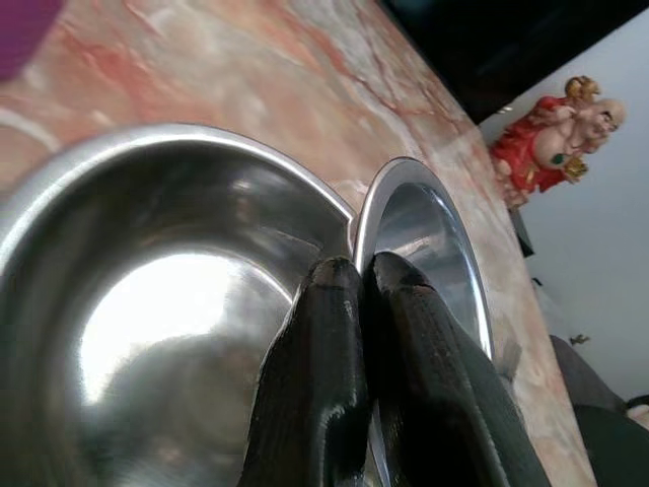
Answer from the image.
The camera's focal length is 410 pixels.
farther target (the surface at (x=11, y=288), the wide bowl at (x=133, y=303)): The wide bowl at (x=133, y=303).
